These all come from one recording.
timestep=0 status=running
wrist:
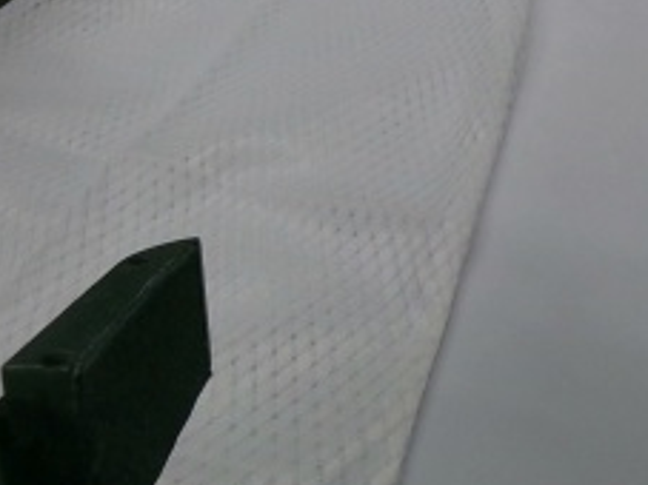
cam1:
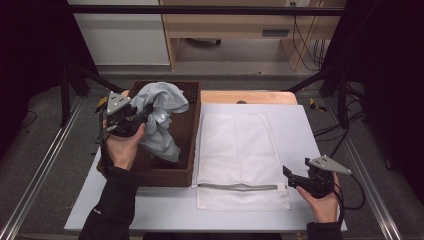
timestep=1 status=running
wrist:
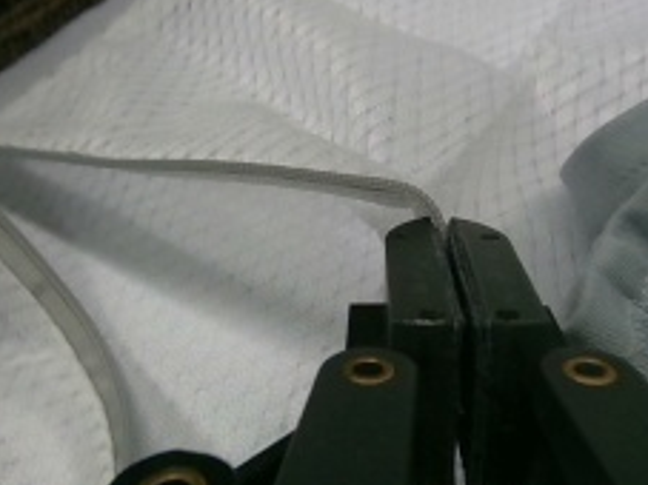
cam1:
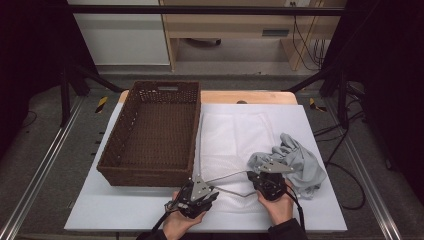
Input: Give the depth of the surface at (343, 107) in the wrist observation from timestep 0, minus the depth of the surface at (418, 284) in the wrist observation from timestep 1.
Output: 182 mm
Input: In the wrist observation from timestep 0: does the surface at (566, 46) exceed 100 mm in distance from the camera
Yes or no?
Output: Yes
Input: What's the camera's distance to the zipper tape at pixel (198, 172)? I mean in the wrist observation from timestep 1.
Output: 175 mm
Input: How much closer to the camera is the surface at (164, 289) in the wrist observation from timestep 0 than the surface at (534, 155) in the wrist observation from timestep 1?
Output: 79 mm
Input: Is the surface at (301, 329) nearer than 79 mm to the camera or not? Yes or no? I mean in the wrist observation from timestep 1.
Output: No
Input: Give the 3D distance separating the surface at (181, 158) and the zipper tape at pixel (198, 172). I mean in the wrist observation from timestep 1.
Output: 8 mm
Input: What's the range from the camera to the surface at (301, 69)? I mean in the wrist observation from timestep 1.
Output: 193 mm
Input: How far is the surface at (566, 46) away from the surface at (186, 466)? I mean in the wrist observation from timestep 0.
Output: 243 mm
